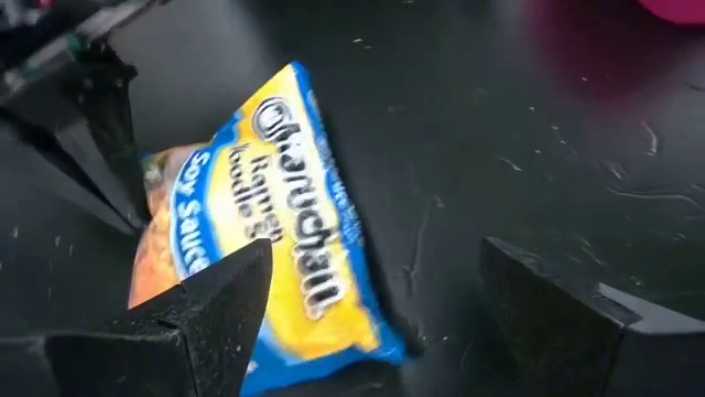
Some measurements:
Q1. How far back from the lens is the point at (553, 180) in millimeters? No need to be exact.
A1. 159mm.

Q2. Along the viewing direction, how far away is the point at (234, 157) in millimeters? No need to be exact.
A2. 155mm.

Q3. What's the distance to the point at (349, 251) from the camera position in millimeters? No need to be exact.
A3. 138mm.

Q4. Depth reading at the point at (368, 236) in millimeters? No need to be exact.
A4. 169mm.

